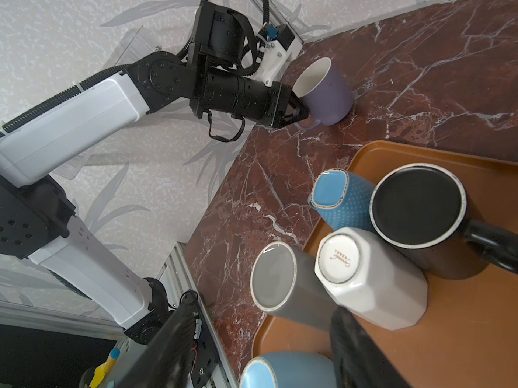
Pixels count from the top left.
### Which direction, right or left, would a robot push the purple mug @ column 322, row 90 to get it to the handle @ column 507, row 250?
Right.

### Looking at this photo, which direction (right or left) should the gripper shift to line up with the black mug @ column 426, row 217?
Right.

### Toward the white mug @ column 374, row 282: must the handle shift left or right in the frame?
Left.

### To get to the white mug @ column 374, row 282, must the orange tray @ column 499, row 334 move right or left in the picture?
Left.

